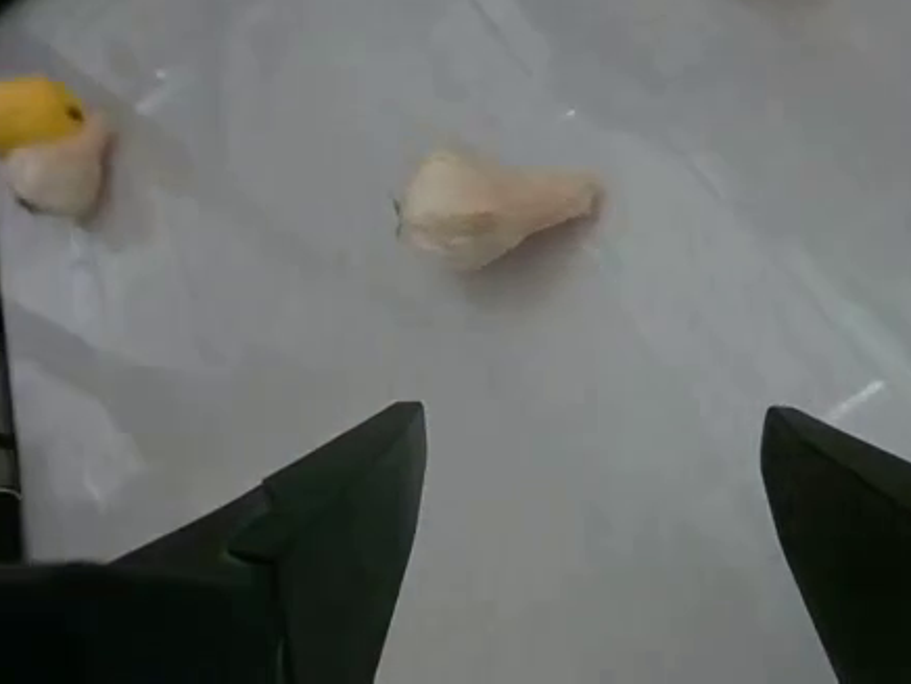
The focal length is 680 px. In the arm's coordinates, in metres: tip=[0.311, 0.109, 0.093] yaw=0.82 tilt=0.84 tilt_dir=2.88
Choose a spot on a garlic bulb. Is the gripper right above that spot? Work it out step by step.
Garlic bulb: at (475, 203)
Spot straight below the gripper: (733, 485)
Offset right in the picture ≈ -0.065 m
Offset up in the picture ≈ 0.086 m
Picture right, in the arm's axes = (cos(yaw), sin(yaw)) = (cos(0.82), sin(0.82)) = (0.682, 0.731)
Picture up, in the arm's axes = (-sin(yaw), cos(yaw)) = (-0.731, 0.682)
Move = offset right * picture right + offset up * picture up = -0.065 * (0.682, 0.731) + 0.086 * (-0.731, 0.682) = (-0.107, 0.011) m
Target = tip + move = (0.311, 0.109) + (-0.107, 0.011) = (0.204, 0.120) m
Distance to move = sqrt((-0.107)^2 + 0.011^2) = 0.108 m
Lined up (within 0.02 m)? 0.108 >= 0.02, so no
